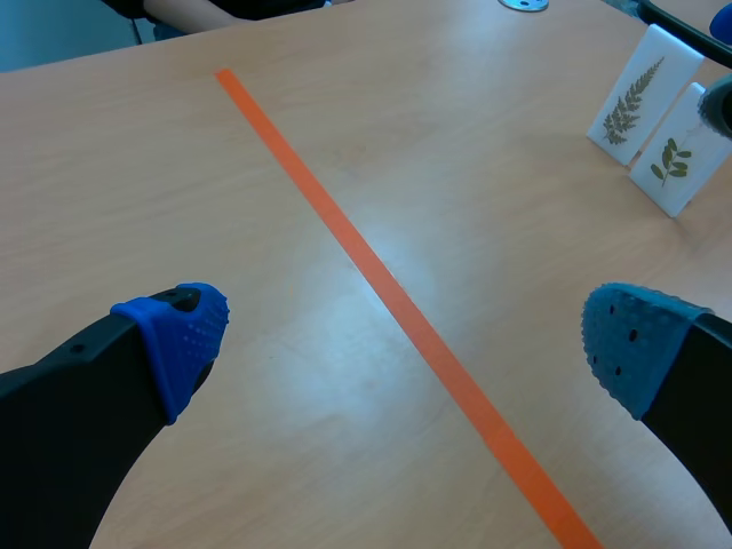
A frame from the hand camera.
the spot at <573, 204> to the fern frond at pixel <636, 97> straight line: 11.3cm
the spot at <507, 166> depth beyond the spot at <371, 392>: 13.0cm
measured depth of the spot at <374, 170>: 40.9cm
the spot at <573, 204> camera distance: 39.9cm
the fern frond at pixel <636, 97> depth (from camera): 40.1cm
